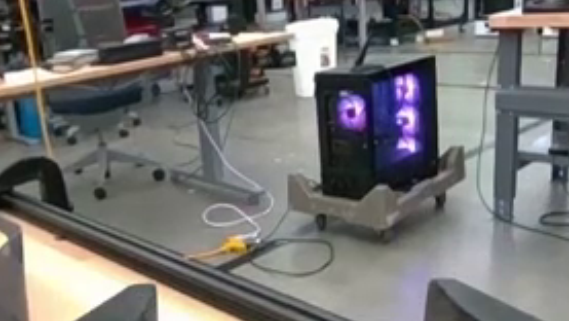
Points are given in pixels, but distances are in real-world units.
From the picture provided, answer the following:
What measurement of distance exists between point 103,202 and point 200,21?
110.6 cm

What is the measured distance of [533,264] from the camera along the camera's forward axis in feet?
7.16

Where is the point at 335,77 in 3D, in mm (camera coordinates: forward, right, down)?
(2491, 181, -302)

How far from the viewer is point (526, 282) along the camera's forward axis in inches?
81.23

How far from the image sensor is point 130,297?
95mm

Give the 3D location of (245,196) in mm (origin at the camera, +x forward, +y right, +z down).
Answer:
(2988, -182, 165)

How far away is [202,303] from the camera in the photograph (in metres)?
0.52

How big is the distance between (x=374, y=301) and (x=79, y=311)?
1.58 metres

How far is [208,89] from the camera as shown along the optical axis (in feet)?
10.42

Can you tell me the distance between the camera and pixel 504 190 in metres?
2.48

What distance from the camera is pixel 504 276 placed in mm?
2114

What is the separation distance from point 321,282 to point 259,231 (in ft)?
1.64

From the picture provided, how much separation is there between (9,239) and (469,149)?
3056mm

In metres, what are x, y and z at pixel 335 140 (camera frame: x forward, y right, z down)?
(2.558, 0.186, -0.070)

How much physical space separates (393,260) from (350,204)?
0.32 metres

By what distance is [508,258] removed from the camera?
224.0 centimetres

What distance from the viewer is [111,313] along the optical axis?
88 mm

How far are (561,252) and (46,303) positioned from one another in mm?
2043
